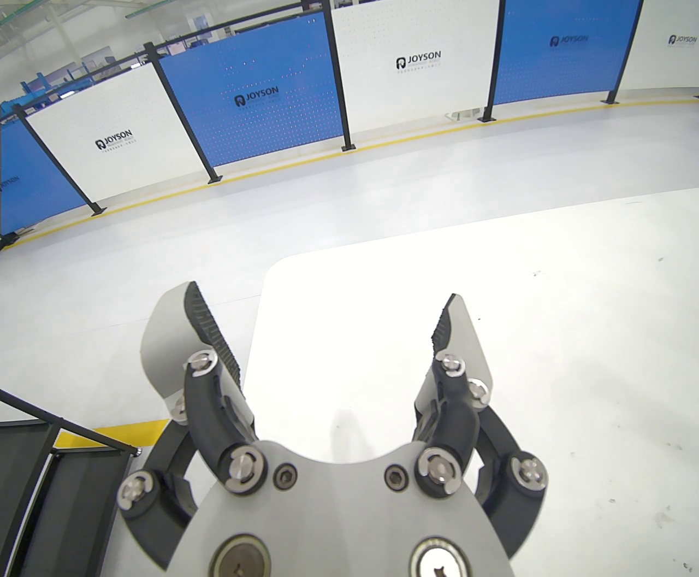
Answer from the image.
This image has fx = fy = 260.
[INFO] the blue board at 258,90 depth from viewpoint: 207.5 centimeters.
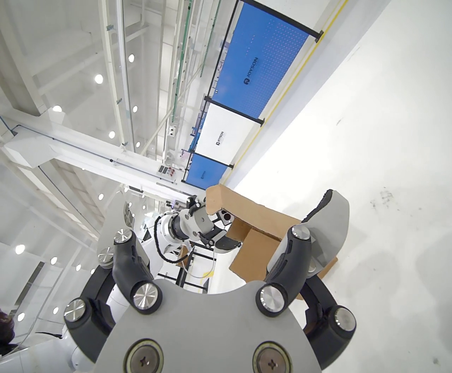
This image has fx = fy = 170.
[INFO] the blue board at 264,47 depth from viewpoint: 211.1 centimeters.
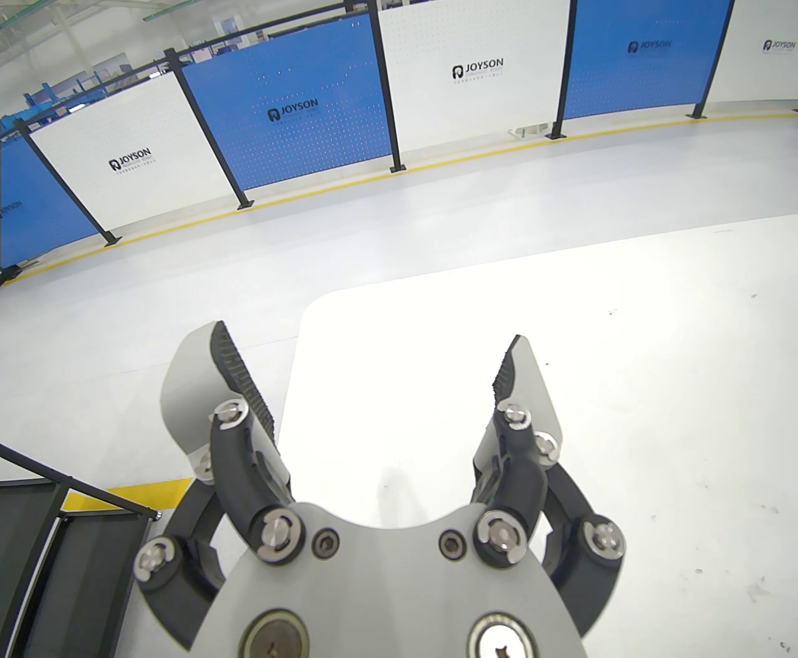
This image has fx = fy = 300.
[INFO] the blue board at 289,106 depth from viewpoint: 208.2 centimeters.
